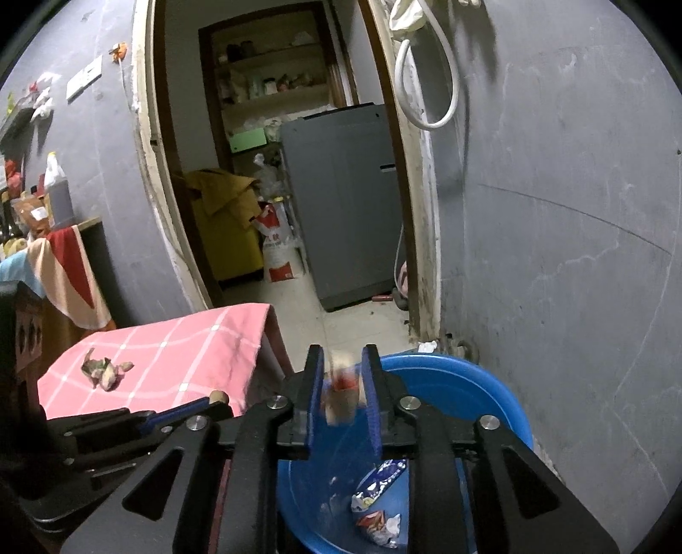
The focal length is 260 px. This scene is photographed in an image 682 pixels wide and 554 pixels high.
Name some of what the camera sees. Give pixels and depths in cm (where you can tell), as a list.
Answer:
- crumpled wrapper (383,481): 37.4 cm
- crushed red paper cup (341,394)
- grey appliance (341,204): 100.9 cm
- yellow bin (226,230): 151.0 cm

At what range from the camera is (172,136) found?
587 millimetres

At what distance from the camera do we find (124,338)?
0.341 meters

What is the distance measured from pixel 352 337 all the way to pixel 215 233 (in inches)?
43.16

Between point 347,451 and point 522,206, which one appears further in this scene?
point 522,206

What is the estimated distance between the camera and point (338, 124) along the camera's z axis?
0.874 meters

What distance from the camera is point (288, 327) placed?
1.191 meters

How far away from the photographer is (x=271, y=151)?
1.381m

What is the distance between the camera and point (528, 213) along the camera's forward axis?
43.2 cm

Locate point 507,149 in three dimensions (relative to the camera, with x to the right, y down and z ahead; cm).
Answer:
(36.7, -29.4, 42.9)

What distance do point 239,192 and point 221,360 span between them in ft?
4.606

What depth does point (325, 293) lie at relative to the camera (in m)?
1.167

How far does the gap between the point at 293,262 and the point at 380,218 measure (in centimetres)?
74.2

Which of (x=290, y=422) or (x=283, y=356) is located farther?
(x=283, y=356)

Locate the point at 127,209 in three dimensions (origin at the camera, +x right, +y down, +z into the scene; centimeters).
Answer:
(-59.3, -21.1, 53.6)

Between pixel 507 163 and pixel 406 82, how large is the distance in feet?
1.111

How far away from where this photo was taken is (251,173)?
61.11 inches

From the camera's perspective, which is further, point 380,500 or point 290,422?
point 380,500
